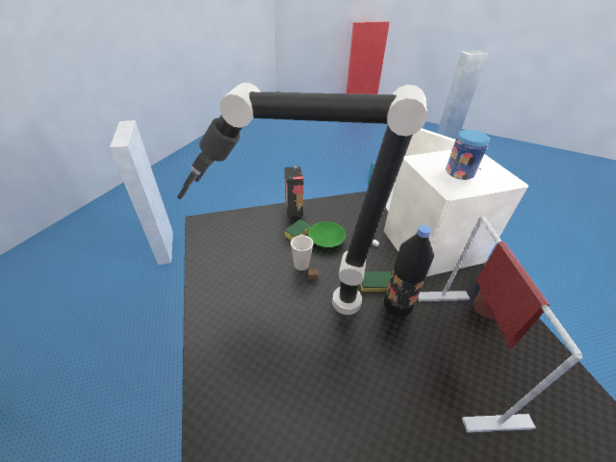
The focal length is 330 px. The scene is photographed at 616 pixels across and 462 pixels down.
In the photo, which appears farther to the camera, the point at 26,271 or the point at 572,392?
the point at 26,271

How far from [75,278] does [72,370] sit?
2.272ft

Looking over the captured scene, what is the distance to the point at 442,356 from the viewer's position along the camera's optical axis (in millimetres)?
880

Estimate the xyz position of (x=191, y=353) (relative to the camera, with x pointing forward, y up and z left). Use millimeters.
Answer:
(868, -327, 312)

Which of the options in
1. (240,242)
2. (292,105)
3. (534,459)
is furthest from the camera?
(240,242)

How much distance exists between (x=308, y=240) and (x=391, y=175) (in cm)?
46.6

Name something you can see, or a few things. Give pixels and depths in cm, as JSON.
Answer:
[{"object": "sponge", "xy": [297, 229], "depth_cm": 120.2}, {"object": "bowl", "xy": [327, 234], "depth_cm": 122.8}, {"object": "box", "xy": [294, 191], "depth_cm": 122.5}, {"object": "jar", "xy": [467, 154], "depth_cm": 89.4}]

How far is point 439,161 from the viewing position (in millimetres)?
1028

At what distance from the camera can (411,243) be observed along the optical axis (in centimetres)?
81.9

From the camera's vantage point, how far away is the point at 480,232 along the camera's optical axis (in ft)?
3.32

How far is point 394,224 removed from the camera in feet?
3.83

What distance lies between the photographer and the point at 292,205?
1.27 m

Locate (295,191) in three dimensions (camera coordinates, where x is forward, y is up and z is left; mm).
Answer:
(1226, 151, 45)

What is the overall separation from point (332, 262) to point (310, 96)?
635mm

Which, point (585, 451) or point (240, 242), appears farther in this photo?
point (240, 242)

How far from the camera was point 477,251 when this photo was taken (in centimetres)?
108.2

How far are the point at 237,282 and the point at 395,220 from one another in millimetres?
585

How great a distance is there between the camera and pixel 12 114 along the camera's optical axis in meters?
2.13
